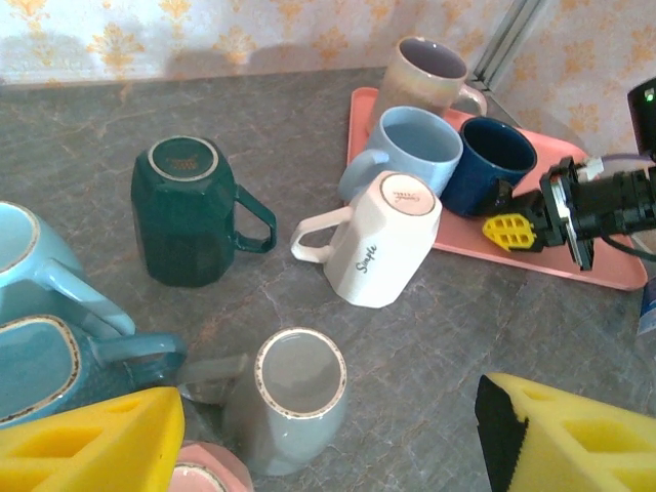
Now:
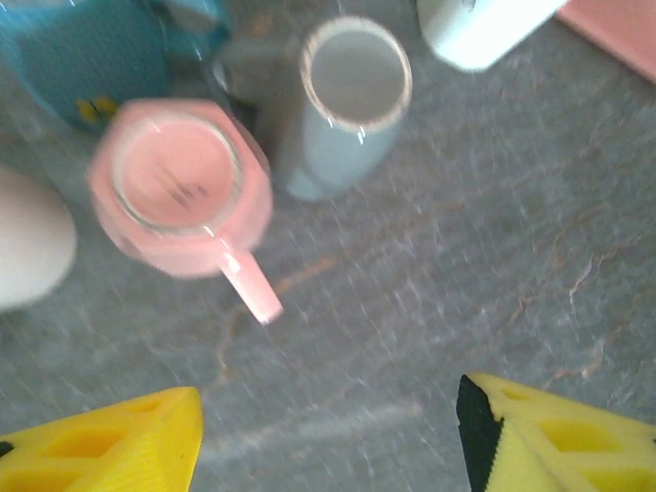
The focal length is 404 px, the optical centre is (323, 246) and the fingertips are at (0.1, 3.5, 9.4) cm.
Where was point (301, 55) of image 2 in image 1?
[254, 372]
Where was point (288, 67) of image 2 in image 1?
[245, 381]
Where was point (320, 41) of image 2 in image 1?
[266, 356]
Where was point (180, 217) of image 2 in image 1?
out of view
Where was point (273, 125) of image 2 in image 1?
[243, 428]
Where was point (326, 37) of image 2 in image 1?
[270, 351]
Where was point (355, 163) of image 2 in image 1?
[321, 436]
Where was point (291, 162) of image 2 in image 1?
[265, 454]
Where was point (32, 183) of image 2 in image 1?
out of view
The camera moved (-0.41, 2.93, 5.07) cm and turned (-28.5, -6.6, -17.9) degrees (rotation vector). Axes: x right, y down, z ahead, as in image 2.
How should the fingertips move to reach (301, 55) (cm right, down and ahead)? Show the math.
Match in image 1: (254, 372)
Lens distortion: small
With the camera's turn undone = (254, 372) rotated by (28.5, 6.6, 17.9) degrees = (299, 150)
Shift in y = 150 - 55 = 95 px
Pixels from centre = 150 - 246 = -96 px
Depth = (focal length * move down - pixels from centre * move ahead) / shift = (404 * 2.93 - (-96) * 5.07) / 95 = (1183.72 - (-486.72)) / 95 = 1670.44 / 95 = 17.6 cm
Right of the camera = (x - centre x) * depth / focal length = (301 - 323) * 17.6 / 404 = -1.0 cm
Down from the camera = (y - centre y) * depth / focal length = (55 - 246) * 17.6 / 404 = -8.3 cm
From the fingertips = (right, down, depth) - fingertips = (-1.0, -8.3, 17.6) - (0.1, 3.5, 9.4) = (-1.1, -11.8, 8.2) cm
Is that point where the fingertips would close? no
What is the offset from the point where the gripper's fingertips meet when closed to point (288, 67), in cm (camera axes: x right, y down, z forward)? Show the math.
Match in image 1: (245, 381)
Lens distortion: small
With the camera's turn undone = (245, 381) rotated by (28.5, 6.6, 17.9) degrees = (289, 155)
Shift in y = 155 - 67 = 88 px
Pixels from centre = 155 - 246 = -91 px
Depth = (focal length * move down - pixels from centre * move ahead) / shift = (404 * 2.93 - (-91) * 5.07) / 88 = (1183.72 - (-461.37)) / 88 = 1645.09 / 88 = 18.7 cm
Right of the camera = (x - centre x) * depth / focal length = (288 - 323) * 18.7 / 404 = -1.6 cm
Down from the camera = (y - centre y) * depth / focal length = (67 - 246) * 18.7 / 404 = -8.3 cm
From the fingertips = (right, down, depth) - fingertips = (-1.6, -8.3, 18.7) - (0.1, 3.5, 9.4) = (-1.7, -11.8, 9.3) cm
Is that point where the fingertips would close? no
